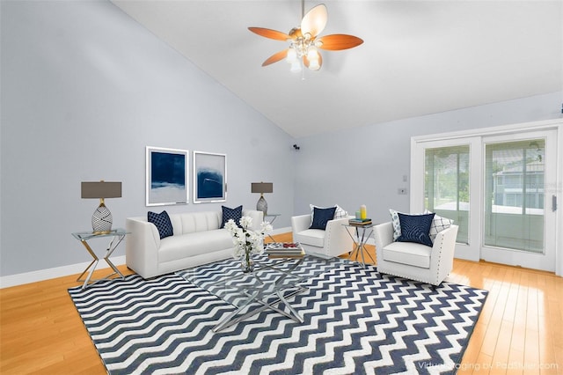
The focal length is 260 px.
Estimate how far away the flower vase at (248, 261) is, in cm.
254.7
